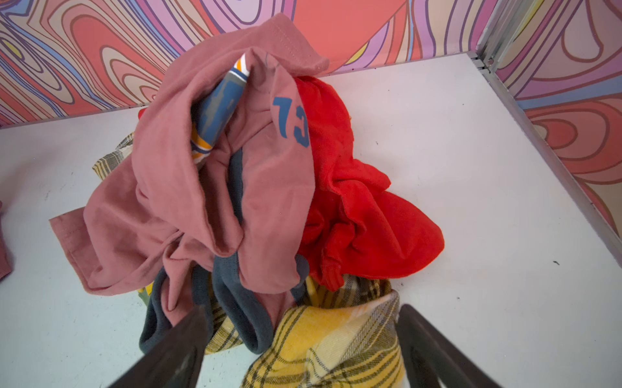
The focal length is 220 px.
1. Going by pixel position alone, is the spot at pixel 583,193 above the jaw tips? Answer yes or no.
yes
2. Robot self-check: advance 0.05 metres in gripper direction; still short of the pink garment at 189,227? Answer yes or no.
yes
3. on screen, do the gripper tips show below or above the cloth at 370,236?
below
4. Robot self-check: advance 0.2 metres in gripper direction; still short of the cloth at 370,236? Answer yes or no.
no
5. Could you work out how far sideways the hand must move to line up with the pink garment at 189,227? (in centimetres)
8.3 centimetres to the left
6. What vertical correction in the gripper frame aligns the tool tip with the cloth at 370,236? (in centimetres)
4.8 centimetres down
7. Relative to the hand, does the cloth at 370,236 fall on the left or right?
right
